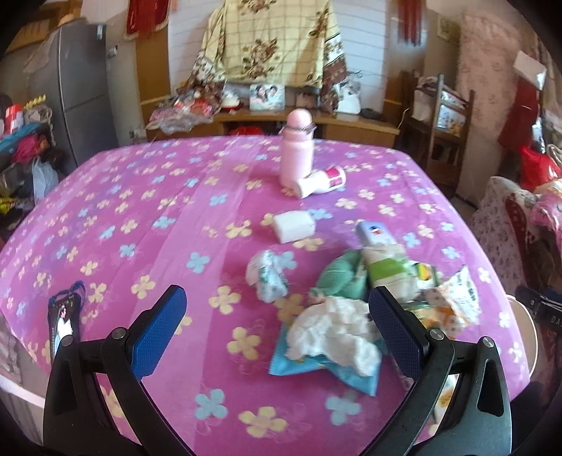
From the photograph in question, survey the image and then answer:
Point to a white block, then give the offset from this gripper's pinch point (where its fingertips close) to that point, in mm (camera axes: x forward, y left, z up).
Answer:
(293,226), offset (197, -24, 39)

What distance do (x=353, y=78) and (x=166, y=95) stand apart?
151.5 centimetres

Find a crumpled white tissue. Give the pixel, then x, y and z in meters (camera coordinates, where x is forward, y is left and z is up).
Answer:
[334, 339], at (0.181, -0.053, -0.104)

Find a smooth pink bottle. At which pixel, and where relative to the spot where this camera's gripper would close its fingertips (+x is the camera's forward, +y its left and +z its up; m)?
(297,151), offset (0.273, -0.037, 0.188)

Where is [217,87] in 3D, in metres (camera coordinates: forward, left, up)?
(1.238, 0.428, 0.992)

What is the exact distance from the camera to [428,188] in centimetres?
51.4

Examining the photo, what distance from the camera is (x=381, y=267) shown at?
8.98 inches

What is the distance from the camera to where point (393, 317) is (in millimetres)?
81

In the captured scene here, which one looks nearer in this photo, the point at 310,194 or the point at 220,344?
the point at 220,344

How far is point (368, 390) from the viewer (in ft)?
0.52

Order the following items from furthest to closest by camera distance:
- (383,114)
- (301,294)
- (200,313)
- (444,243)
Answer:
(383,114)
(444,243)
(301,294)
(200,313)

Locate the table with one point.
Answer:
(148, 218)

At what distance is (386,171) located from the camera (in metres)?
0.57

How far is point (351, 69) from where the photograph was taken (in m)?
1.26

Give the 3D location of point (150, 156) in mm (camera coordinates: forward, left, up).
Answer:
(646, 458, 260)

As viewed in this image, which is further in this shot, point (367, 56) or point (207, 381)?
point (367, 56)

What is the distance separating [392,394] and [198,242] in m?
0.35

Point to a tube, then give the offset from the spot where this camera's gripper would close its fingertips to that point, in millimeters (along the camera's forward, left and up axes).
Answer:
(321, 182), offset (294, -88, 129)

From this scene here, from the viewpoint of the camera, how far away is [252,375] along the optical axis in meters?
0.19

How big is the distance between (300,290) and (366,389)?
0.501 feet

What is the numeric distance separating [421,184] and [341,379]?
0.57 m

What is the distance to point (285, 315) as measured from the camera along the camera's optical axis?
0.810ft

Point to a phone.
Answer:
(63, 321)
